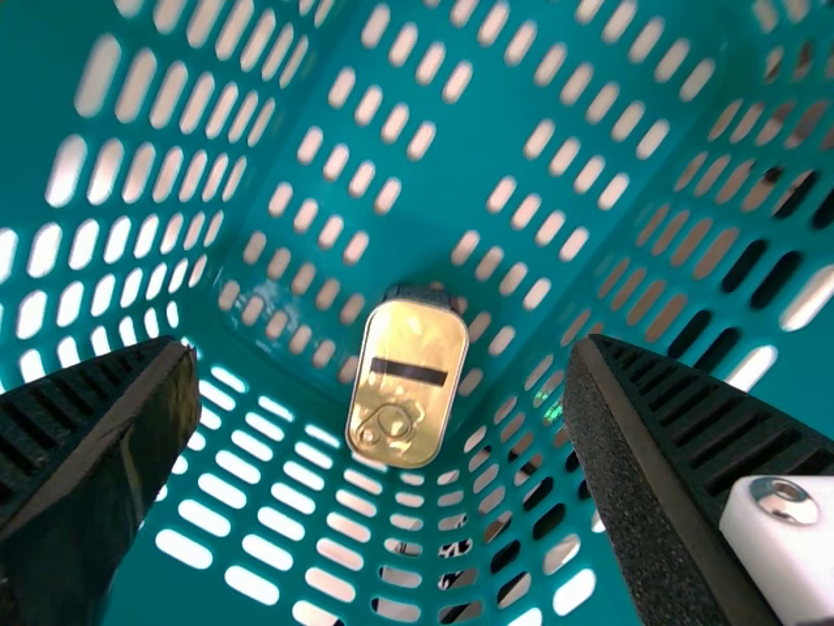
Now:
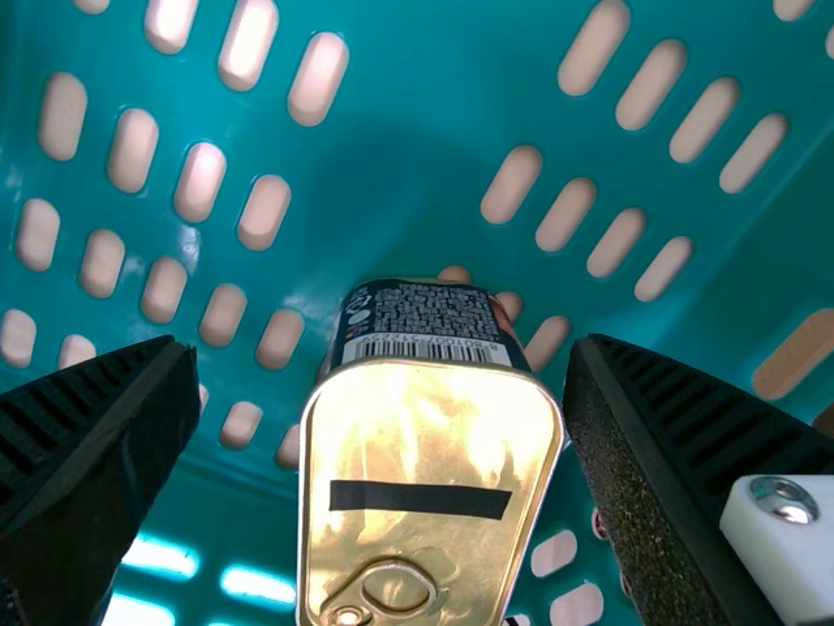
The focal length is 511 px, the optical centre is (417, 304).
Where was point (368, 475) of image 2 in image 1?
[388, 356]
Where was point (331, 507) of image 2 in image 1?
[370, 370]
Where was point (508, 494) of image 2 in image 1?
[446, 373]
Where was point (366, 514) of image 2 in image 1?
[385, 377]
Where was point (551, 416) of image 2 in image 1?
[464, 336]
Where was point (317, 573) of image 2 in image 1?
[358, 407]
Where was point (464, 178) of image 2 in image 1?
[445, 242]
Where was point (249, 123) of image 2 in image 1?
[355, 210]
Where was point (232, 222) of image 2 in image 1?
[340, 251]
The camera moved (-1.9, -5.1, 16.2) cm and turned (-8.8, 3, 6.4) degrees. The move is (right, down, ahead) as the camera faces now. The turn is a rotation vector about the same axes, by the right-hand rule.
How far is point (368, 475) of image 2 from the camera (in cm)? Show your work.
Match in image 1: (388, 356)
Lens distortion: small
With the camera's turn undone = (388, 356) rotated by (8.8, -3, -6.4) degrees = (363, 282)
Disparity in y = 282 − 475 = -193 px
Pixels from centre = 282 − 304 = -22 px
Depth = (focal length × move down − pixels from centre × move ahead) / disparity = (511 × (-5.1) − (-22) × 16.2) / (-193) = (-2606.1 − (-356.4)) / (-193) = -2249.7 / (-193) = 11.7 cm
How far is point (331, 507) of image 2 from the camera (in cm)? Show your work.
Match in image 1: (370, 370)
Lens distortion: small
With the camera's turn undone = (370, 370) rotated by (8.8, -3, -6.4) degrees = (347, 298)
Disparity in y = 298 − 507 = -209 px
Pixels from centre = 298 − 304 = -6 px
Depth = (focal length × move down − pixels from centre × move ahead) / disparity = (511 × (-5.1) − (-6) × 16.2) / (-209) = (-2606.1 − (-97.2)) / (-209) = -2508.9 / (-209) = 12.0 cm
